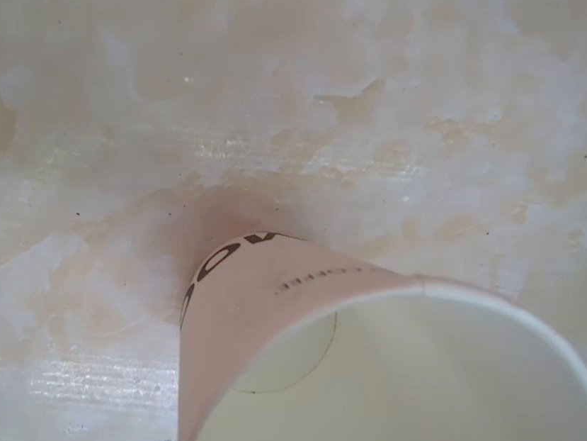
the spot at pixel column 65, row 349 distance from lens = 177 mm
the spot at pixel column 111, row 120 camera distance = 169 mm
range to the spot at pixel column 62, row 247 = 170 mm
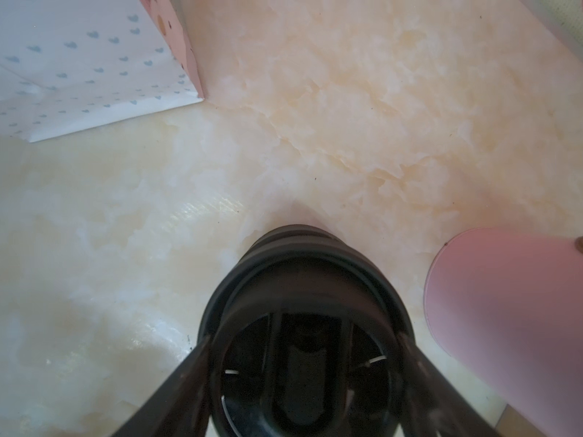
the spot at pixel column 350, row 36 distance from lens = 180 mm
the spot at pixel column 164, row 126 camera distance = 168 mm
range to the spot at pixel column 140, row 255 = 171 mm
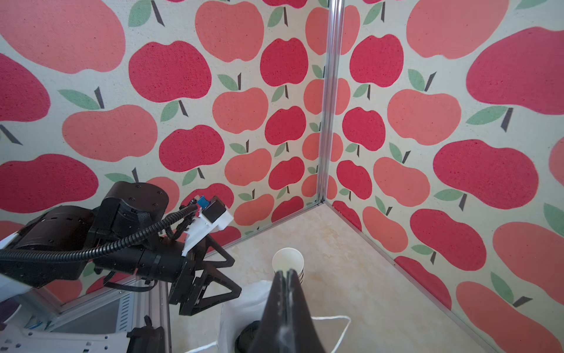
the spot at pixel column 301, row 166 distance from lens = 898 mm
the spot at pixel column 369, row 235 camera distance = 819 mm
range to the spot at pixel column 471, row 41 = 429 mm
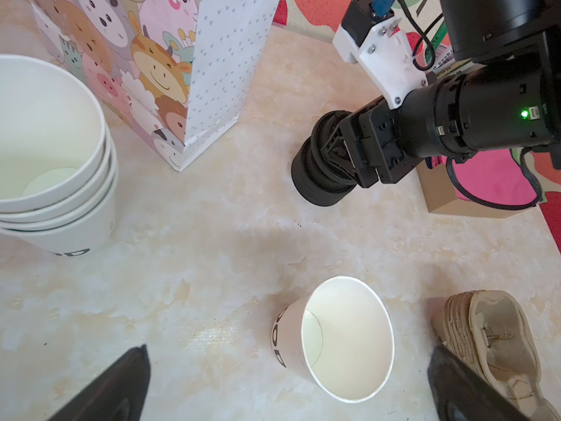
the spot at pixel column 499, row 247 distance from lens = 517 mm
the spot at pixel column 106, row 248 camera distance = 296 mm
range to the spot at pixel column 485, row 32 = 148 mm
